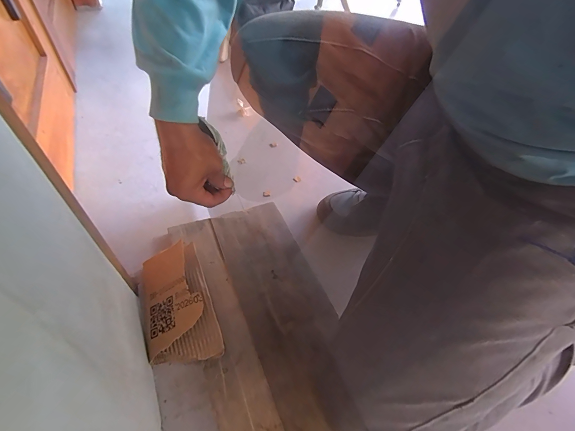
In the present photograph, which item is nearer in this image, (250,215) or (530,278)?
(530,278)

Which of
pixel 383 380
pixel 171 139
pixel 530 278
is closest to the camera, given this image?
pixel 530 278

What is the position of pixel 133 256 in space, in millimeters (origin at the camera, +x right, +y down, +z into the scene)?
(-284, 77, 549)

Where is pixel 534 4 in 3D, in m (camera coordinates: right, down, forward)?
(0.128, -0.110, 0.155)

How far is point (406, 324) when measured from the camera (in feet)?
1.021

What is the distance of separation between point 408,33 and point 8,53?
2.292 ft

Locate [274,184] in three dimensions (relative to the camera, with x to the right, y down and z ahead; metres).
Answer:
(-0.031, -0.076, 0.720)

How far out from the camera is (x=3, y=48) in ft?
1.762

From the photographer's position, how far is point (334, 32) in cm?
37.1

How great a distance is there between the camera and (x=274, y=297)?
50.7 centimetres

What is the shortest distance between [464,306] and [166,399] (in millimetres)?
401

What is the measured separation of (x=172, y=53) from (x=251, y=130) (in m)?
0.503

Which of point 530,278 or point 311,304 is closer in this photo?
point 530,278

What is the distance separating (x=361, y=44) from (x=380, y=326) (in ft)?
1.096

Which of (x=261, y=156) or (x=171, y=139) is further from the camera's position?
(x=261, y=156)

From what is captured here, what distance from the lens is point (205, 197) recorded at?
407 millimetres

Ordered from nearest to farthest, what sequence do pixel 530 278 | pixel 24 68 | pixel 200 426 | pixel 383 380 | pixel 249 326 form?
1. pixel 530 278
2. pixel 383 380
3. pixel 200 426
4. pixel 249 326
5. pixel 24 68

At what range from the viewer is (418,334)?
0.981 feet

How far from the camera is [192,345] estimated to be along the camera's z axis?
44.4 cm

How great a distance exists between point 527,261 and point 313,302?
31.1cm

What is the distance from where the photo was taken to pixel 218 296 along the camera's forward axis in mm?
500

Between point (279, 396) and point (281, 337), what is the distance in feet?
0.277

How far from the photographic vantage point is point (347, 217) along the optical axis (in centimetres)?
59.3
